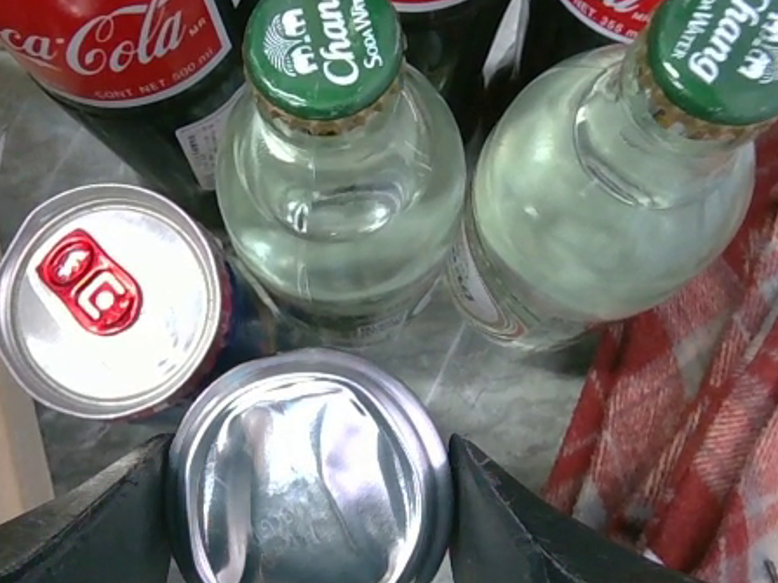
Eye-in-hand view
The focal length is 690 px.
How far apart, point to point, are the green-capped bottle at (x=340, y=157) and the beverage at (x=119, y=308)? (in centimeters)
I get 5.7 cm.
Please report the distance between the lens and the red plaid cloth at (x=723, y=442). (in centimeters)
I'd say 22.6 cm.
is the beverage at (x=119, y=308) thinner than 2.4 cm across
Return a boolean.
false
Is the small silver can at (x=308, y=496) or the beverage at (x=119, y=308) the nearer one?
It's the small silver can.
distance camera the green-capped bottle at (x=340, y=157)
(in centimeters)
The depth is 13.2 cm.
